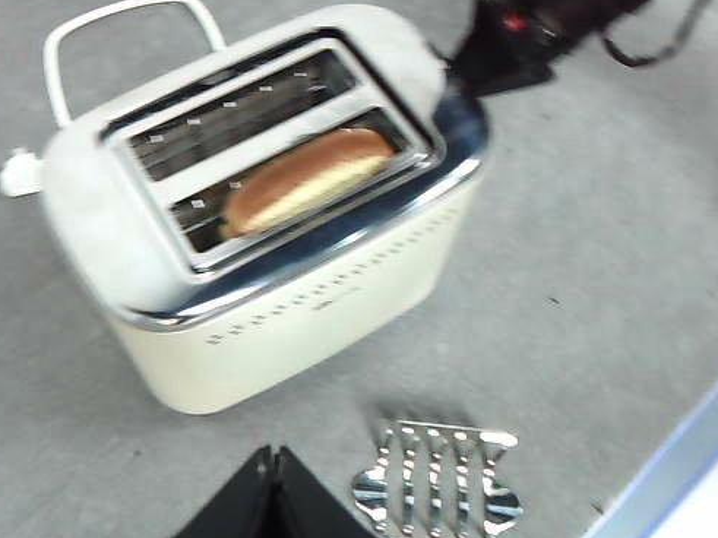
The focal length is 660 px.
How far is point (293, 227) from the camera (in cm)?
35.4
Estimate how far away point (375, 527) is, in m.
0.472
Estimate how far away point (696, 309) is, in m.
0.537
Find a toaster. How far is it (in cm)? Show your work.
Position in the image: (218, 317)
Edges: (94, 298), (451, 85)
Span in the image = √((451 − 94)² + (298 − 85)²) = 416 px
Actual span ≈ 24.0 cm
Depth = focal length × actual span ÷ span in the image = 660 × 24.0 ÷ 416 = 38.1 cm
